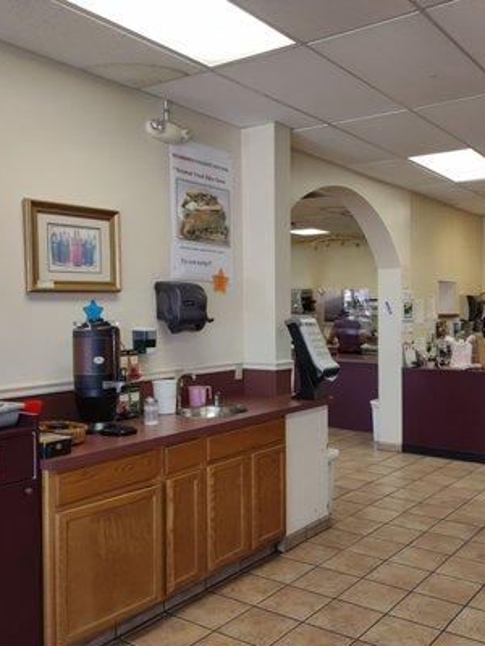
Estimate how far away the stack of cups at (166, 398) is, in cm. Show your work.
Edge pixels: (166, 378), (166, 415)
Real span ≈ 21.1 cm
Span in pixels = 415 - 378 = 37 px
Focal length ≈ 640 px
Distance = focal length · real span / span in pixels = 640 · 21.1 / 37 = 365.0 cm
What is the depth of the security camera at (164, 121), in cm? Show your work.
Edge pixels: (162, 101), (188, 140)
Real span ≈ 27.1 cm
Span in pixels = √((188 - 162)² + (140 - 101)²) = 47 px
Distance = focal length · real span / span in pixels = 640 · 27.1 / 47 = 369.0 cm
